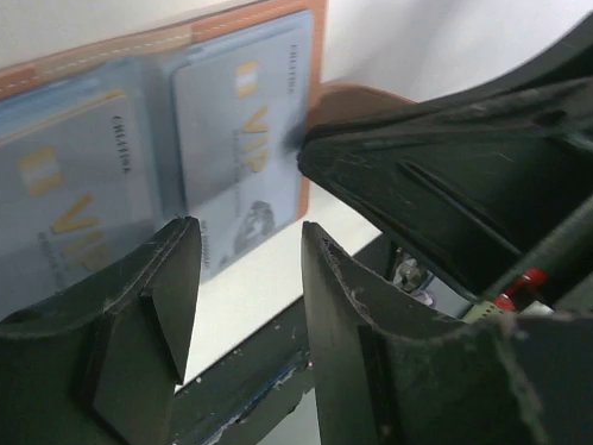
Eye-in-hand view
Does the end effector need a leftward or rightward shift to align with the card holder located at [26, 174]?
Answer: left
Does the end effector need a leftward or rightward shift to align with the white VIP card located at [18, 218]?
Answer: left
